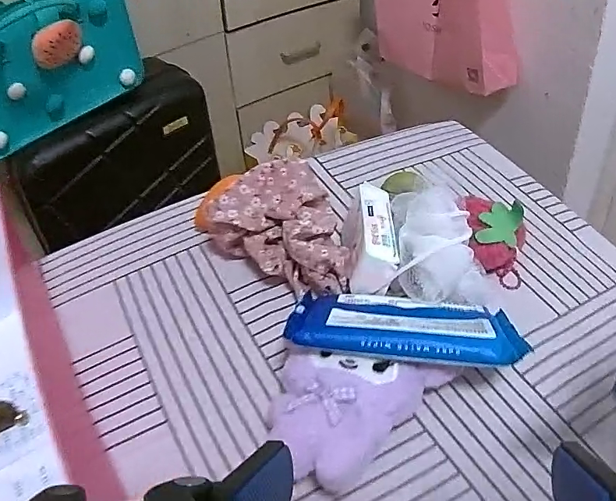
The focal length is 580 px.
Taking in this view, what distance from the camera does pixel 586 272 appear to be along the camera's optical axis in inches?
15.31

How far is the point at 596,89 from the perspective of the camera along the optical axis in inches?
32.40

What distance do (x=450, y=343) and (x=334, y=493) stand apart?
0.327 feet

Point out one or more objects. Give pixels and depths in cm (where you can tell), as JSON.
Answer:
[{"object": "white mesh puff", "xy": [437, 241]}, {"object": "teal felt bag", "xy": [51, 62], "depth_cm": 77.2}, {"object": "small white wipes pack", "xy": [375, 229], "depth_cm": 37.0}, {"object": "black suitcase", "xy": [122, 163], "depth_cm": 92.5}, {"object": "floral cloth", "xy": [277, 218], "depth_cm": 38.4}, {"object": "pink box", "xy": [44, 335]}]

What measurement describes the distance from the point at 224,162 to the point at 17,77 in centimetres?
61.6

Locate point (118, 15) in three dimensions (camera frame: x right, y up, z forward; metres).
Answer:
(-0.303, 0.365, 0.822)

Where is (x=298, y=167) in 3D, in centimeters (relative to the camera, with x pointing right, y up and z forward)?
(-0.7, 5.5, 38.6)

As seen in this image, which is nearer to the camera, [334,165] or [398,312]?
[398,312]

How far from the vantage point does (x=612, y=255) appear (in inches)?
15.80

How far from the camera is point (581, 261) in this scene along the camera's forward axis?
1.303 ft

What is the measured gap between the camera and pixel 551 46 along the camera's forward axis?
0.85 m

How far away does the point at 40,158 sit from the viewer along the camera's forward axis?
842 mm

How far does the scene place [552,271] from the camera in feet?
1.28

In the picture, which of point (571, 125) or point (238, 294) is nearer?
point (238, 294)

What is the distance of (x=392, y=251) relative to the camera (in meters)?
0.36

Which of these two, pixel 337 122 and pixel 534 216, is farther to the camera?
pixel 337 122

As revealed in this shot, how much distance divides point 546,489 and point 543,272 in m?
0.17

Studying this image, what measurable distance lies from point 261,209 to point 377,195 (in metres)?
0.08
